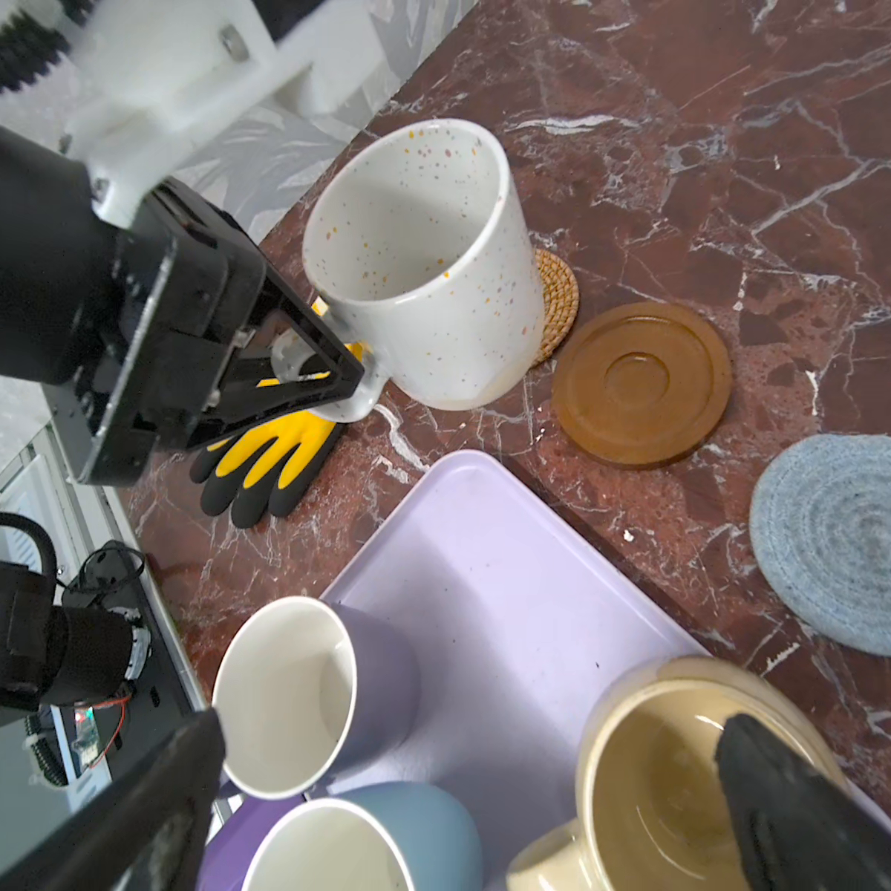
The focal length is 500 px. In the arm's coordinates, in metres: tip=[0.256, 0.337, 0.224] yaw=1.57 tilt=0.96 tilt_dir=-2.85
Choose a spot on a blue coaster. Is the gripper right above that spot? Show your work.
Blue coaster: pixel (884, 543)
Where the gripper would land: (605, 711)
Offset right in the picture ≈ 0.147 m
Offset up in the picture ≈ 0.071 m
Picture right, in the arm's axes = (cos(yaw), sin(yaw)) = (cos(1.57), sin(1.57)) = (0.001, 1.000)
Picture up, in the arm's axes = (-sin(yaw), cos(yaw)) = (-1.000, 0.001)
Move = offset right × picture right + offset up × picture up = 0.147 × (0.001, 1.000) + 0.071 × (-1.000, 0.001) = (-0.071, 0.147) m
New position = tip + move = (0.256, 0.337) + (-0.071, 0.147) = (0.185, 0.484) m
Length of the move = √((-0.071)² + 0.147²) = 0.163 m
Lined up (within 0.02 m)? 0.163 ≥ 0.02, so no
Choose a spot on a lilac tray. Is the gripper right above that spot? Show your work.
Lilac tray: pixel (523, 620)
Where the gripper would land: (605, 711)
Offset right in the picture ≈ -0.042 m
Offset up in the picture ≈ 0.046 m
Picture right, in the arm's axes = (cos(yaw), sin(yaw)) = (cos(1.57), sin(1.57)) = (0.001, 1.000)
Picture up, in the arm's axes = (-sin(yaw), cos(yaw)) = (-1.000, 0.001)
Move = offset right × picture right + offset up × picture up = -0.042 × (0.001, 1.000) + 0.046 × (-1.000, 0.001) = (-0.046, -0.042) m
New position = tip + move = (0.256, 0.337) + (-0.046, -0.042) = (0.210, 0.295) m
Length of the move = √((-0.046)² + (-0.042)²) = 0.062 m
Lined up (within 0.02 m)? 0.062 ≥ 0.02, so no
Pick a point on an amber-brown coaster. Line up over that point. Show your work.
Amber-brown coaster: pixel (641, 369)
Where the gripper would land: (605, 711)
Offset right in the picture ≈ 0.049 m
Offset up in the picture ≈ 0.189 m
Picture right, in the arm's axes = (cos(yaw), sin(yaw)) = (cos(1.57), sin(1.57)) = (0.001, 1.000)
Picture up, in the arm's axes = (-sin(yaw), cos(yaw)) = (-1.000, 0.001)
Move = offset right × picture right + offset up × picture up = 0.049 × (0.001, 1.000) + 0.189 × (-1.000, 0.001) = (-0.189, 0.049) m
New position = tip + move = (0.256, 0.337) + (-0.189, 0.049) = (0.067, 0.386) m
Length of the move = √((-0.189)² + 0.049²) = 0.195 m
Lined up to begin with (within 0.02 m)? 0.195 ≥ 0.02, so no
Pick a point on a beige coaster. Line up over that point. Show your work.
Beige coaster: pixel (563, 289)
Where the gripper would land: (605, 711)
Offset right in the picture ≈ 0.004 m
Offset up in the picture ≈ 0.266 m
Picture right, in the arm's axes = (cos(yaw), sin(yaw)) = (cos(1.57), sin(1.57)) = (0.001, 1.000)
Picture up, in the arm's axes = (-sin(yaw), cos(yaw)) = (-1.000, 0.001)
Move = offset right × picture right + offset up × picture up = 0.004 × (0.001, 1.000) + 0.266 × (-1.000, 0.001) = (-0.266, 0.004) m
New position = tip + move = (0.256, 0.337) + (-0.266, 0.004) = (-0.010, 0.341) m
Length of the move = √((-0.266)² + 0.004²) = 0.266 m
Lined up to begin with (within 0.02 m)? 0.266 ≥ 0.02, so no
